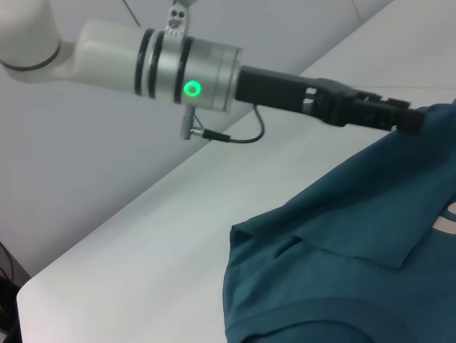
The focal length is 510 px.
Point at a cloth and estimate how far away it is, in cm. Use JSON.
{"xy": [344, 269], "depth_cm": 44.0}
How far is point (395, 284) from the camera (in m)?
0.40
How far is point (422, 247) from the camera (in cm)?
41.3
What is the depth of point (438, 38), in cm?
74.3
